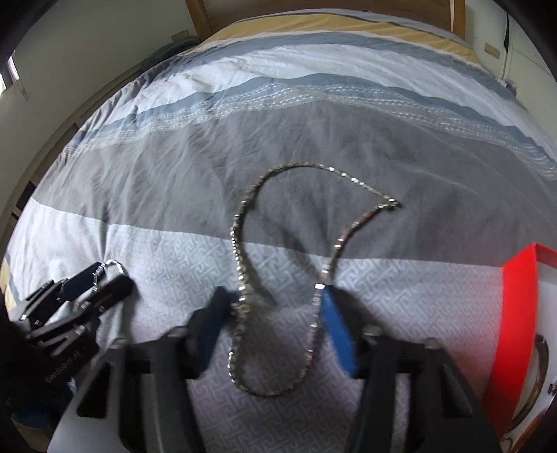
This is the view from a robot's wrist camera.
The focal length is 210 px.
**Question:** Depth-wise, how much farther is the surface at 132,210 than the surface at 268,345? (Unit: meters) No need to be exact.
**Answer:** 0.07

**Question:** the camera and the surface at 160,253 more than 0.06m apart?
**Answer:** yes

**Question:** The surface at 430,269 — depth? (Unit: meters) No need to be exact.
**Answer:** 0.09

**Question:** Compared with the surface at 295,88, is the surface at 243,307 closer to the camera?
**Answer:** yes

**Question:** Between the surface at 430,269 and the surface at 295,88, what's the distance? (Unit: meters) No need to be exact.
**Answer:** 0.24

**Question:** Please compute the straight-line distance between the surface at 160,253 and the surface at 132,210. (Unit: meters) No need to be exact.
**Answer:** 0.07

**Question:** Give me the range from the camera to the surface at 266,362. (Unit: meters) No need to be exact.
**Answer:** 0.09

